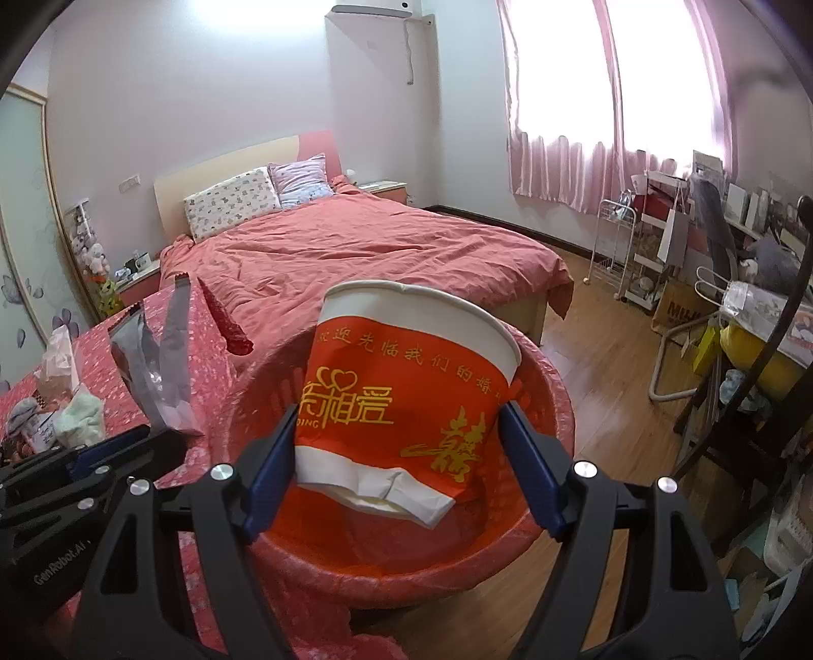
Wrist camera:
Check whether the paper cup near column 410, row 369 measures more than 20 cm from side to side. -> No.
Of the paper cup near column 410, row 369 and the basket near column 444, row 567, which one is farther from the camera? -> The basket.
